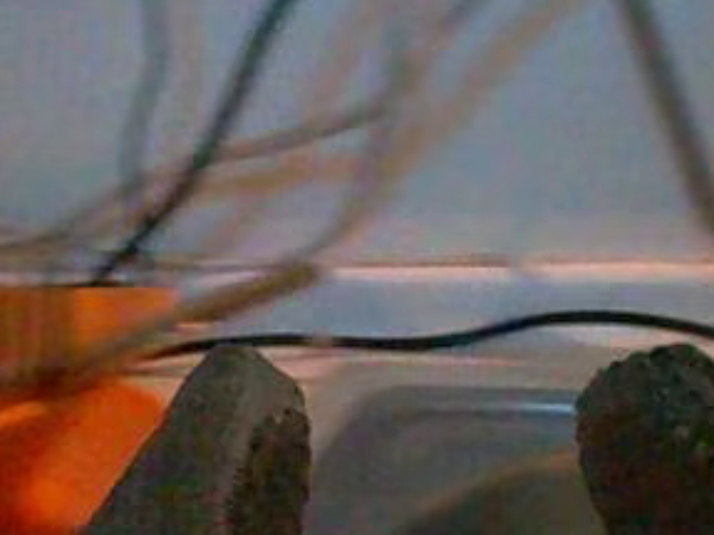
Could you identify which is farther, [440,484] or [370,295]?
[370,295]

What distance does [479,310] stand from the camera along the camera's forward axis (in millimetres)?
453

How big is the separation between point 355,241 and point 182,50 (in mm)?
115

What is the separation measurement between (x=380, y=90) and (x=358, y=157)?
33 mm

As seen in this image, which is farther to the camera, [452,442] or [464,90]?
[464,90]

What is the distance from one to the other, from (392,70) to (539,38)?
63 millimetres

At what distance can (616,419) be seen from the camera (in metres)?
0.10

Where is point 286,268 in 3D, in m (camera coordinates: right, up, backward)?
(-0.033, -0.001, -0.481)

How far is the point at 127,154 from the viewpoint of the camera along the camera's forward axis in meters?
0.48

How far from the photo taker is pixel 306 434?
0.10m

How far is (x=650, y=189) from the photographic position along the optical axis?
0.42 metres

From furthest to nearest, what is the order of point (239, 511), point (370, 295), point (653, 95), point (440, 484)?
point (370, 295), point (653, 95), point (440, 484), point (239, 511)

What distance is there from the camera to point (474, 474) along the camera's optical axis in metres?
0.34

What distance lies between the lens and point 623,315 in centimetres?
42.8

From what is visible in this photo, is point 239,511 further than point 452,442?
No

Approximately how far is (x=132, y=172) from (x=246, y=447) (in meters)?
0.41

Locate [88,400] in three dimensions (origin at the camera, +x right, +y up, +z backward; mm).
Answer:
(-82, -41, -309)

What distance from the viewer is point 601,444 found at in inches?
4.00

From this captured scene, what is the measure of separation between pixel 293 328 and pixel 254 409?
1.273 feet

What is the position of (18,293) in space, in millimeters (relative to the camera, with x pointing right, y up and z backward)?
(-129, -10, -387)

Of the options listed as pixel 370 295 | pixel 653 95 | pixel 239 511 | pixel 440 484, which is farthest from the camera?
pixel 370 295

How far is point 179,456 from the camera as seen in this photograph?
79 mm

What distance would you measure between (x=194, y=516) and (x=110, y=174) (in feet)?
1.41
